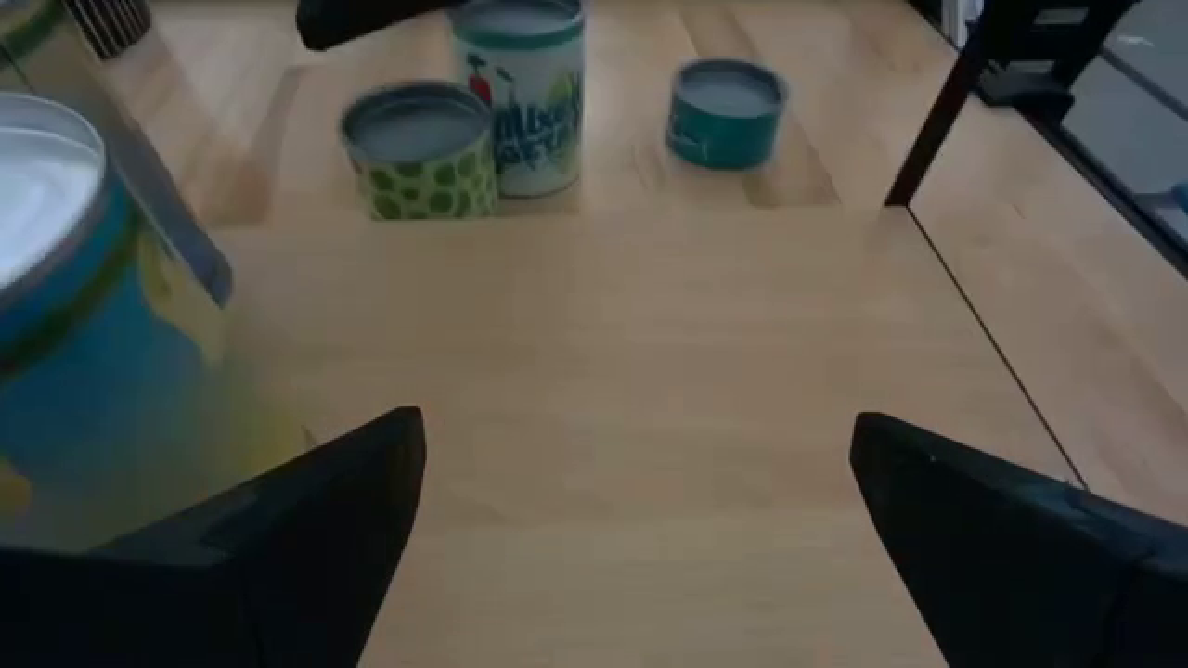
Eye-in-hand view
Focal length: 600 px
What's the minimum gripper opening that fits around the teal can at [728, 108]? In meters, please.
0.058 m.
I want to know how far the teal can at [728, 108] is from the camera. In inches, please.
12.7 in.
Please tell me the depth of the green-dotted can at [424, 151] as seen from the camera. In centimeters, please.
26.1 cm.
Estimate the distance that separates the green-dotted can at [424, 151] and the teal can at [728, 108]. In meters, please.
0.164 m.
